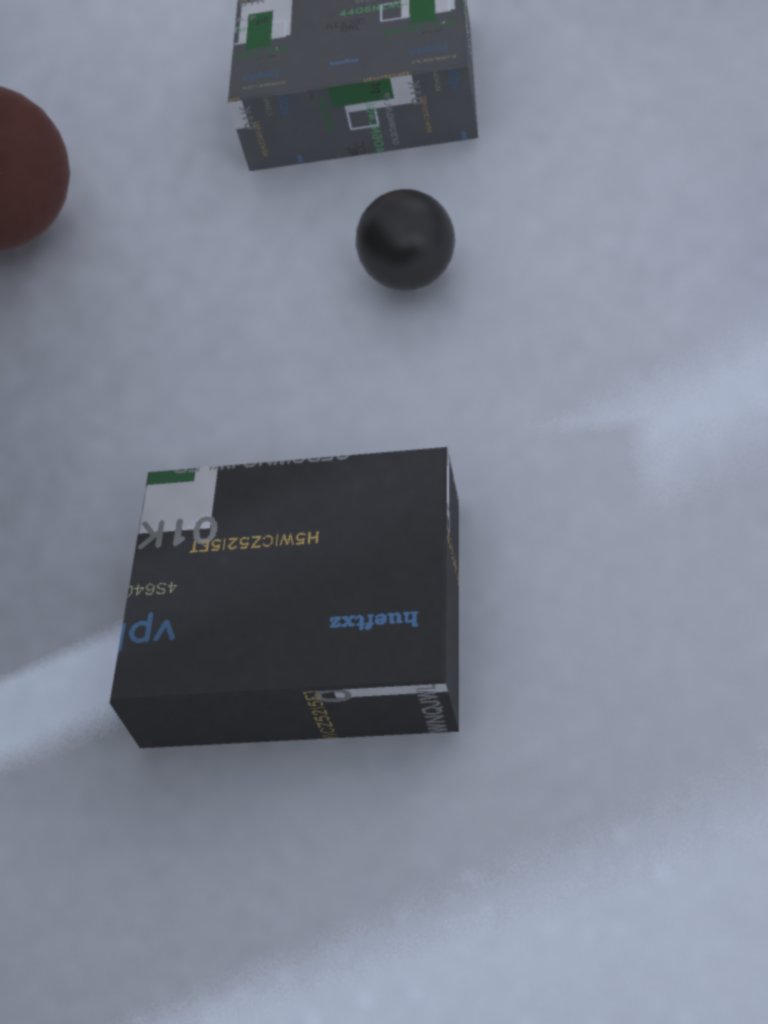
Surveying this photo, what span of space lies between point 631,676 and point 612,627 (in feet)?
0.051

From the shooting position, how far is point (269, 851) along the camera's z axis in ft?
1.134

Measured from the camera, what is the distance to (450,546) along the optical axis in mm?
368

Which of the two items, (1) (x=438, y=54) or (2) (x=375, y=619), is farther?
(1) (x=438, y=54)

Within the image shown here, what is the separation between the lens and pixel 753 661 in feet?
1.160

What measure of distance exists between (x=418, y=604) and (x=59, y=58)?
0.332m

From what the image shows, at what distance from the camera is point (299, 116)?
19.06 inches

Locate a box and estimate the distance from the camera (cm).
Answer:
(349, 78), 47.4 cm

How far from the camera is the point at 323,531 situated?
368mm

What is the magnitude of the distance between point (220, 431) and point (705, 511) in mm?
148

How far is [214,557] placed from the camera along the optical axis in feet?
1.212

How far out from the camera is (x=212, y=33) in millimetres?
560

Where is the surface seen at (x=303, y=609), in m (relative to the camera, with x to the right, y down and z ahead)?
(-0.020, 0.025, 0.355)

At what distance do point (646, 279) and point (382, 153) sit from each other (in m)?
0.115

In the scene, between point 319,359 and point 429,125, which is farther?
point 429,125

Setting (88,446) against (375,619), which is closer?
(375,619)

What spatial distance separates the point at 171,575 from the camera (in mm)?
368

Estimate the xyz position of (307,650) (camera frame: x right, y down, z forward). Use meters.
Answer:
(-0.019, 0.034, 0.347)
